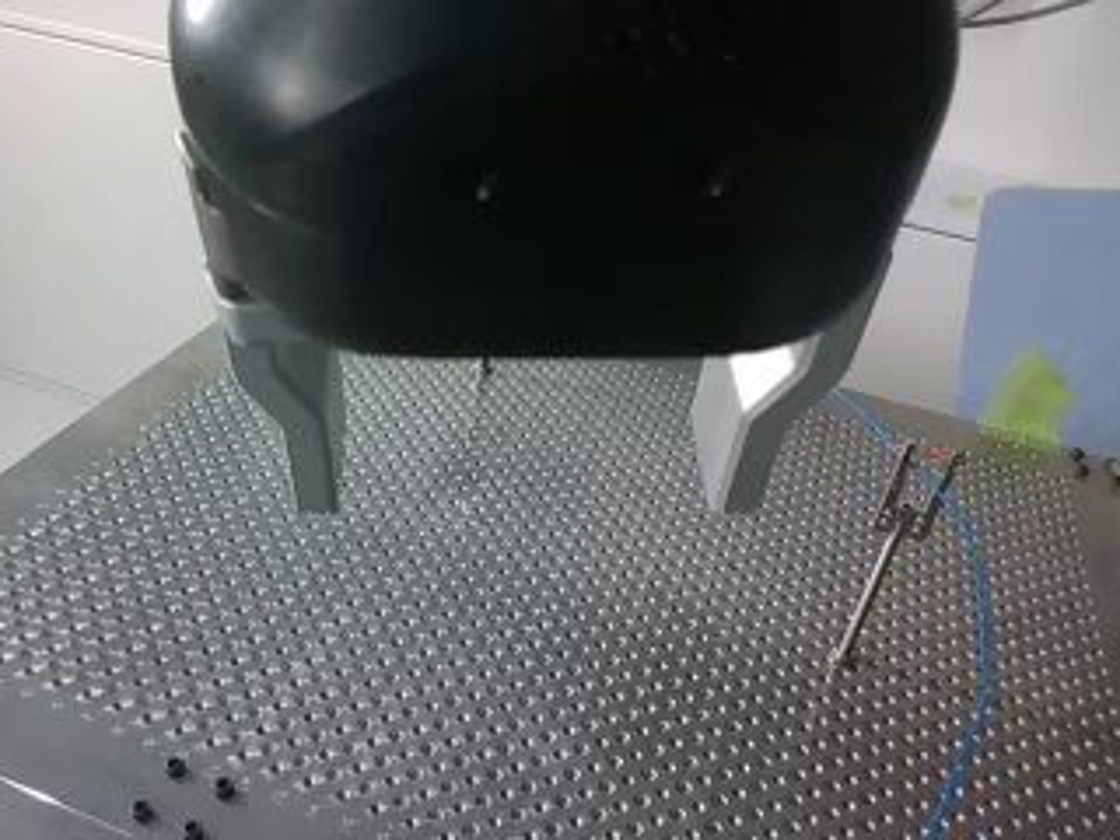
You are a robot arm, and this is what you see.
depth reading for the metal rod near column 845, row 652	70 cm
